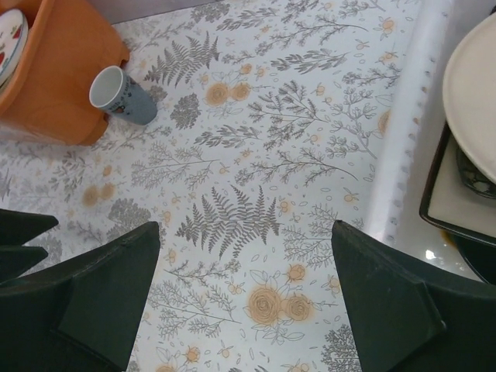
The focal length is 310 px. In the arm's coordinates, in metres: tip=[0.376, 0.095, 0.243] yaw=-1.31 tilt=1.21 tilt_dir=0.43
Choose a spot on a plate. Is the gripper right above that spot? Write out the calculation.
Plate: at (469, 84)
Going straight down, the gripper lands at: (330, 260)
Gap right in the image ~ 0.136 m
Gap up in the image ~ 0.120 m
Image right, in the arm's axes = (cos(yaw), sin(yaw)) = (cos(-1.31), sin(-1.31)) = (0.258, -0.966)
Image up, in the arm's axes = (-sin(yaw), cos(yaw)) = (0.966, 0.258)
Move = gap right * image right + gap up * image up = 0.136 * (0.258, -0.966) + 0.120 * (0.966, 0.258) = (0.151, -0.100) m
Target = tip + move = (0.376, 0.095) + (0.151, -0.100) = (0.527, -0.005) m
Length of the move = sqrt(0.151**2 + (-0.100)**2) = 0.181 m
Lined up (within 0.02 m)? 0.181 >= 0.02, so no
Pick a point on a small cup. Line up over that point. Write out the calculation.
Small cup: at (116, 93)
Going straight down, the gripper lands at: (330, 260)
Gap right in the image ~ -0.265 m
Gap up in the image ~ 0.234 m
Image right, in the arm's axes = (cos(yaw), sin(yaw)) = (cos(-1.31), sin(-1.31)) = (0.258, -0.966)
Image up, in the arm's axes = (-sin(yaw), cos(yaw)) = (0.966, 0.258)
Move = gap right * image right + gap up * image up = -0.265 * (0.258, -0.966) + 0.234 * (0.966, 0.258) = (0.158, 0.316) m
Target = tip + move = (0.376, 0.095) + (0.158, 0.316) = (0.534, 0.411) m
Length of the move = sqrt(0.158**2 + 0.316**2) = 0.353 m
Lined up before moving (within 0.02 m)? 0.353 >= 0.02, so no
